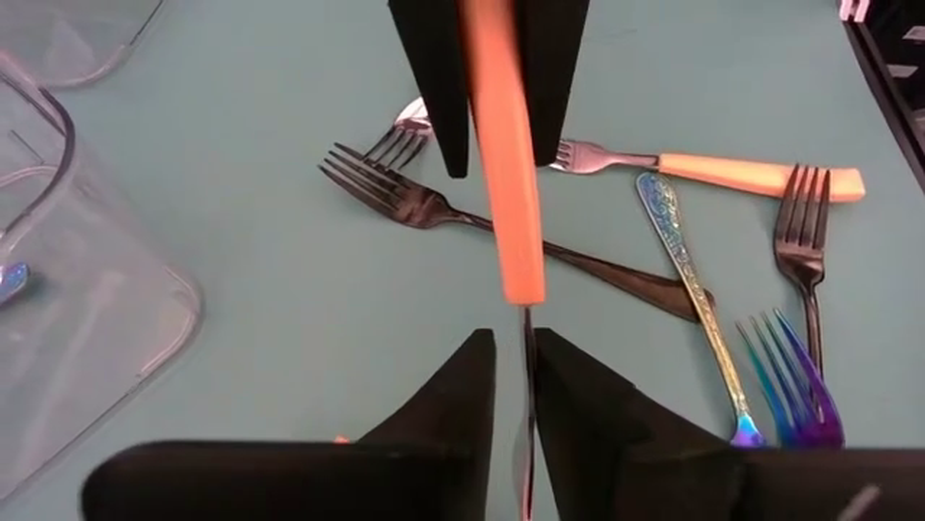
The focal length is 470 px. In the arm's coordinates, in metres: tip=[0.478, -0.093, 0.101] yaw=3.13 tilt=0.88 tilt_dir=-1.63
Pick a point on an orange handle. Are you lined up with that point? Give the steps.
Orange handle: pixel (505, 188)
Going straight down, the gripper lands at: (476, 433)
Gap right in the picture ≈ -0.003 m
Gap up in the picture ≈ 0.024 m
Picture right, in the arm's axes = (cos(yaw), sin(yaw)) = (cos(3.13), sin(3.13)) = (-1.000, 0.012)
Picture up, in the arm's axes = (-sin(yaw), cos(yaw)) = (-0.012, -1.000)
Move = gap right × picture right + gap up × picture up = -0.003 × (-1.000, 0.012) + 0.024 × (-0.012, -1.000) = (0.003, -0.024) m
Goal = tip + move = (0.478, -0.093) + (0.003, -0.024) = (0.481, -0.117) m
Length of the move = √(0.003² + (-0.024)²) = 0.024 m
Lined up (within 0.02 m)? 0.024 ≥ 0.02, so no
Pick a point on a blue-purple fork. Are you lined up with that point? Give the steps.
Blue-purple fork: pixel (788, 391)
Going straight down, the gripper lands at: (476, 433)
Gap right in the picture ≈ 0.140 m
Gap up in the picture ≈ 0.017 m
Picture right, in the arm's axes = (cos(yaw), sin(yaw)) = (cos(3.13), sin(3.13)) = (-1.000, 0.012)
Picture up, in the arm's axes = (-sin(yaw), cos(yaw)) = (-0.012, -1.000)
Move = gap right × picture right + gap up × picture up = 0.140 × (-1.000, 0.012) + 0.017 × (-0.012, -1.000) = (-0.140, -0.015) m
Goal = tip + move = (0.478, -0.093) + (-0.140, -0.015) = (0.338, -0.108) m
Length of the move = √((-0.140)² + (-0.015)²) = 0.141 m
Lined up (within 0.02 m)? 0.141 ≥ 0.02, so no
